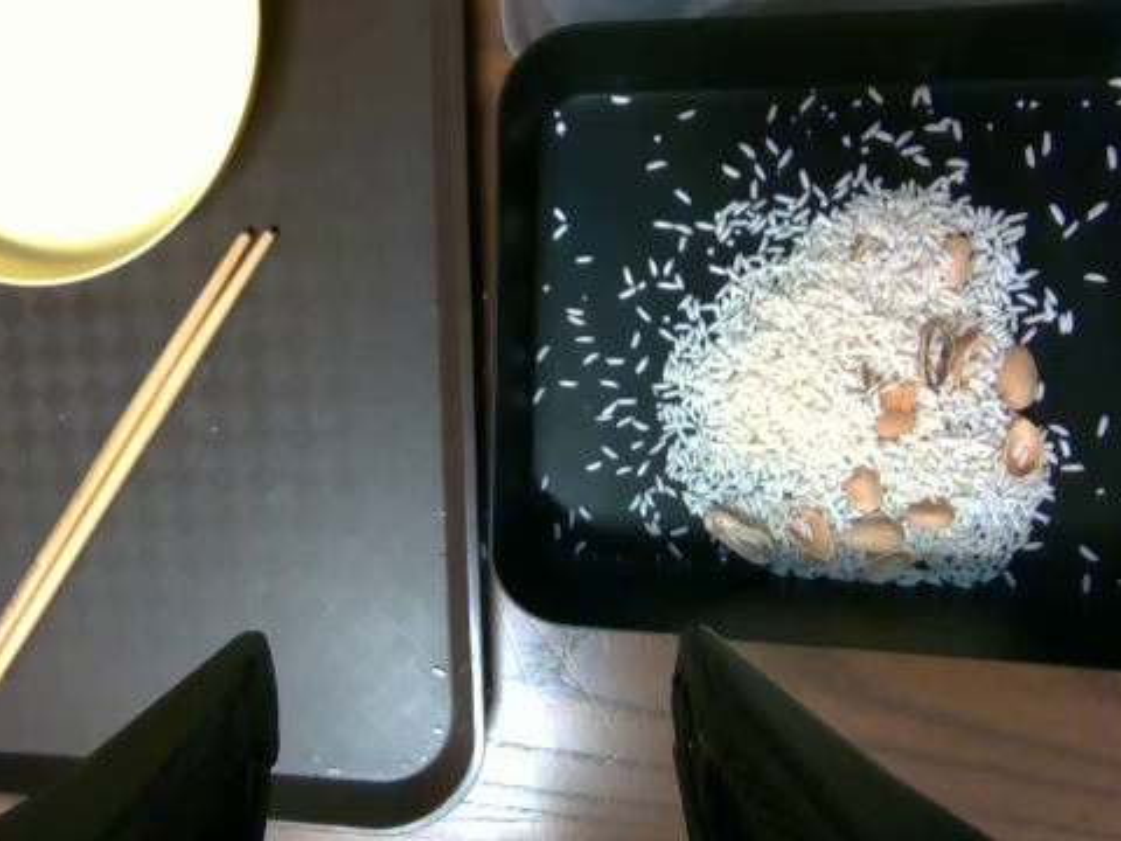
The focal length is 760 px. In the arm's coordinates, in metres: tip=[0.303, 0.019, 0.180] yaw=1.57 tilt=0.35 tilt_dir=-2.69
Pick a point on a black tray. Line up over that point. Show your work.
Black tray: pixel (993, 57)
Going straight down, the gripper lands at: (545, 455)
Offset right in the image ≈ 0.135 m
Offset up in the image ≈ 0.129 m
Image right, in the arm's axes = (cos(yaw), sin(yaw)) = (cos(1.57), sin(1.57)) = (0.001, 1.000)
Image up, in the arm's axes = (-sin(yaw), cos(yaw)) = (-1.000, 0.001)
Move = offset right × image right + offset up × image up = 0.135 × (0.001, 1.000) + 0.129 × (-1.000, 0.001) = (-0.129, 0.135) m
Goal = tip + move = (0.303, 0.019) + (-0.129, 0.135) = (0.174, 0.154) m
Length of the move = √((-0.129)² + 0.135²) = 0.187 m
Lined up to begin with (within 0.02 m)? 0.187 ≥ 0.02, so no
